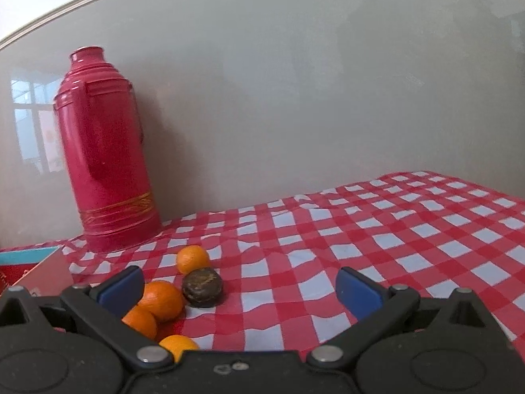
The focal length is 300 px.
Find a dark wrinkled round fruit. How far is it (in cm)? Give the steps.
Location: (203, 283)
Edge pixels: (181, 287), (222, 287)
Span in pixels = 222 - 181 = 41 px
Real span ≈ 3.9 cm
Distance = focal length * real span / span in pixels = 300 * 3.9 / 41 = 28.5 cm
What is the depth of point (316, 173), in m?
0.60
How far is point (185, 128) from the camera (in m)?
0.57
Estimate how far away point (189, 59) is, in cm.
54.5
